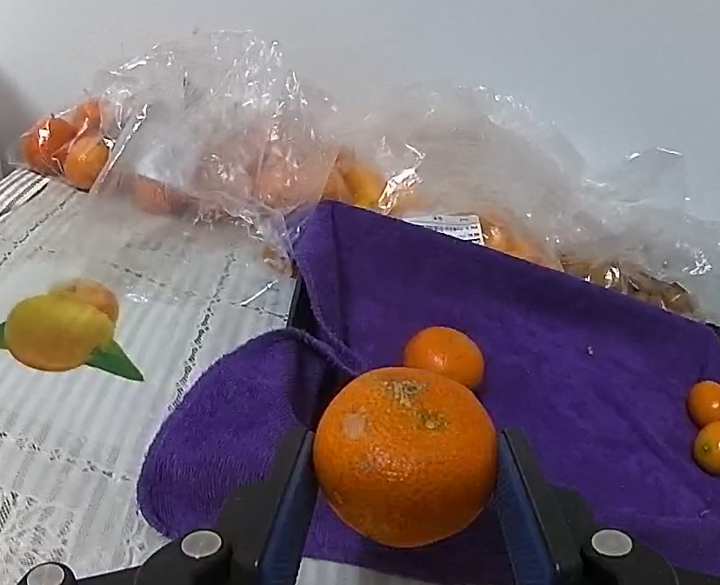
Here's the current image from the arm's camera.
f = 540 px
Operator: At which pixel can you see an orange, and how far away, in cm?
Robot: <403, 458>, 9.8cm
